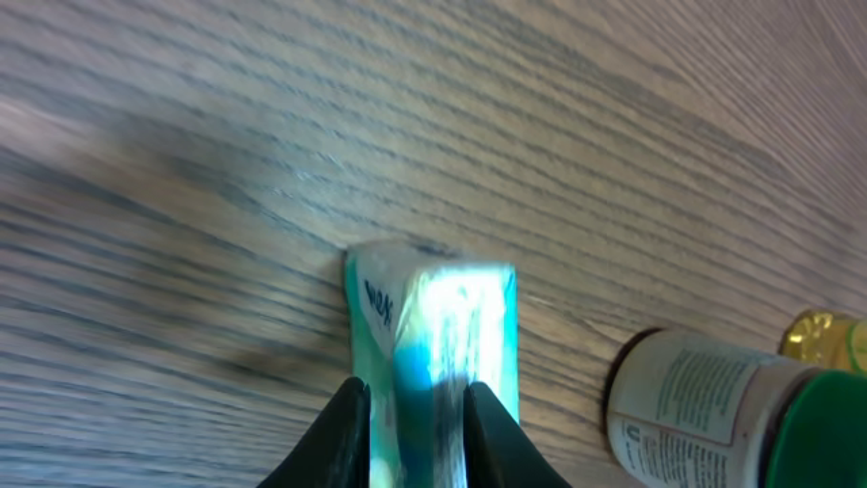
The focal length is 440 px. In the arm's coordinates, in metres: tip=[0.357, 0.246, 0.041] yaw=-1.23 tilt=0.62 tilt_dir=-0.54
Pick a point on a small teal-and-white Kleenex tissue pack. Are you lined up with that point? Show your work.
Small teal-and-white Kleenex tissue pack: pixel (431, 297)
Spot straight below the gripper: (428, 403)
Gap right in the image ≈ -0.002 m
Gap up in the image ≈ 0.024 m
Image right, in the arm's axes = (cos(yaw), sin(yaw)) = (cos(-1.23), sin(-1.23)) = (0.334, -0.942)
Image up, in the arm's axes = (-sin(yaw), cos(yaw)) = (0.942, 0.334)
Move = gap right × image right + gap up × image up = -0.002 × (0.334, -0.942) + 0.024 × (0.942, 0.334) = (0.022, 0.010) m
Target = tip + move = (0.357, 0.246) + (0.022, 0.010) = (0.379, 0.256) m
Length of the move = √(0.022² + 0.010²) = 0.024 m
Lined up (within 0.02 m)? 0.024 ≥ 0.02, so no
